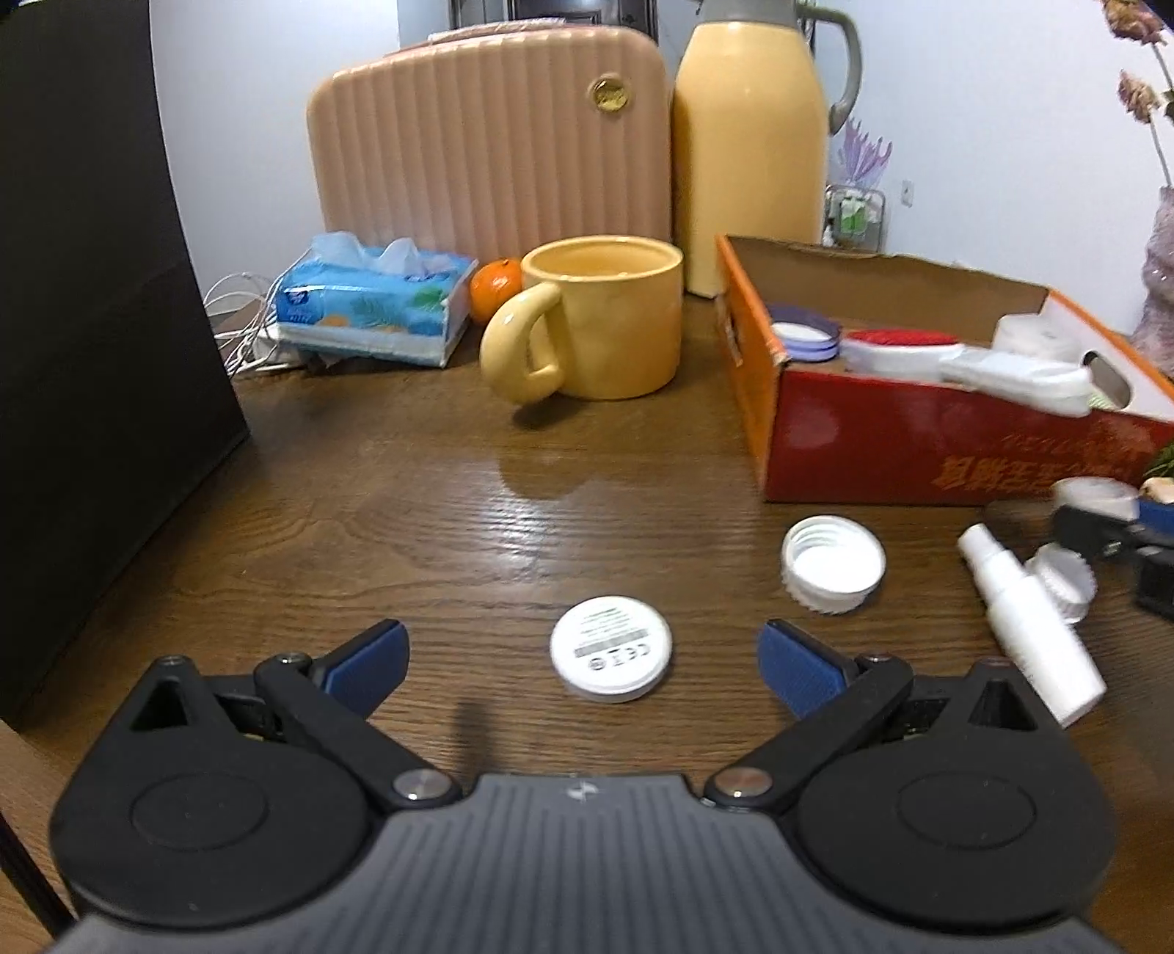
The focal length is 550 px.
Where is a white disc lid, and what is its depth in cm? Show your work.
Location: (609, 643)
Edge pixels: (550, 649), (671, 649)
Apparent span = 671 - 550 = 121 px
Physical span ≈ 4.1 cm
Depth = focal length × physical span / apparent span = 550 × 4.1 / 121 = 18.6 cm
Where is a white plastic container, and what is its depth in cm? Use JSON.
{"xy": [1045, 385], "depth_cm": 13.1}
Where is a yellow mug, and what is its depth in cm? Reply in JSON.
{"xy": [605, 296], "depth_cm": 27.7}
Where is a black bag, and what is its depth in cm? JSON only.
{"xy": [119, 409], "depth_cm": 21.2}
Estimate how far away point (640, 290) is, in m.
0.279
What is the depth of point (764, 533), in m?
0.231
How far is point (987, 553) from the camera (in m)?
0.181
